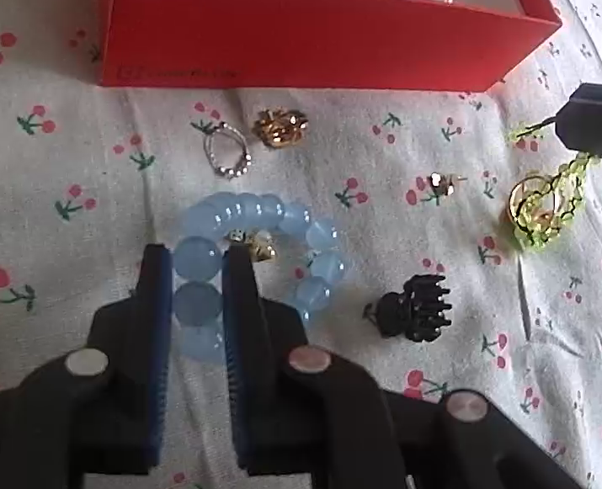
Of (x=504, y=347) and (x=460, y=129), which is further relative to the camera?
(x=460, y=129)

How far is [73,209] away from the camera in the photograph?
14.2 centimetres

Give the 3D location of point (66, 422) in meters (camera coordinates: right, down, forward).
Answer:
(-0.032, 0.027, 0.067)

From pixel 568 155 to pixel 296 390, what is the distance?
0.222 m

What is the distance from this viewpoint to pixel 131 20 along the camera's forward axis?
0.416 feet

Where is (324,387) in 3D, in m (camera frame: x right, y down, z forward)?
(0.004, 0.022, 0.079)

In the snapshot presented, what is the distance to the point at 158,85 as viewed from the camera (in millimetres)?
164

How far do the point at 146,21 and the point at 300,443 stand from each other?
0.115 meters

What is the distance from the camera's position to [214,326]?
13.0 centimetres

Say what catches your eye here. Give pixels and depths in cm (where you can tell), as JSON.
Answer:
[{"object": "pale blue bead bracelet", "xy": [305, 231]}, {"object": "red box", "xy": [301, 41], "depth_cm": 15.7}]

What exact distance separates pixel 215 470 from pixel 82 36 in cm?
14.7

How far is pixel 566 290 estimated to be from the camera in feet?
0.714

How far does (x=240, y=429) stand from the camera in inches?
3.03

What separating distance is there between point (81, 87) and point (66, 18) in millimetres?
27

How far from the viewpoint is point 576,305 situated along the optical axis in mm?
216

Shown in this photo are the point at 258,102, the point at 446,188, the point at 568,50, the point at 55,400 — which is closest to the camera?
the point at 55,400

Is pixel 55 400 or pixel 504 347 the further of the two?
pixel 504 347

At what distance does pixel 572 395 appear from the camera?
0.200 meters
